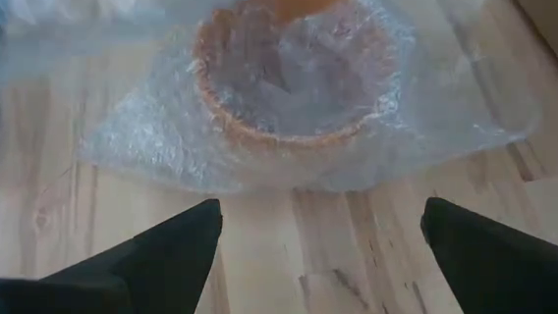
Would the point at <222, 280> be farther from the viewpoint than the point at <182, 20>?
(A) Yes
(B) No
B
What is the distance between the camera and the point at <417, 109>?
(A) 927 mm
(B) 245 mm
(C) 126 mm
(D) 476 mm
B
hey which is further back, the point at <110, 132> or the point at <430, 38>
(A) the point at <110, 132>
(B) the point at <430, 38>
B
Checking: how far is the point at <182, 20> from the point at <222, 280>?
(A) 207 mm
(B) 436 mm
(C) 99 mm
A
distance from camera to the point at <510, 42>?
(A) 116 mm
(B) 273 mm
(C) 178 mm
B
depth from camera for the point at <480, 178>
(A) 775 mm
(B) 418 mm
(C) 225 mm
C
